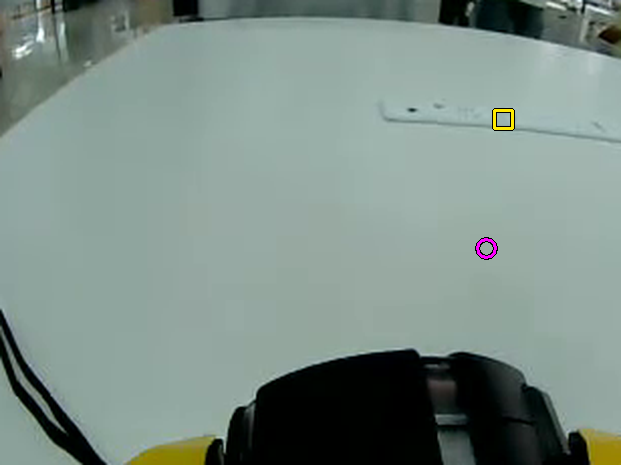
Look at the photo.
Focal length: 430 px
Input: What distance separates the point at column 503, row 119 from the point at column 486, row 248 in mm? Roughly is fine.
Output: 213 millimeters
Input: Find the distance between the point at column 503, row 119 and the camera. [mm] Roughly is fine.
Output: 386 millimeters
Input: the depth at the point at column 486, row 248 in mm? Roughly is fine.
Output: 236 millimeters
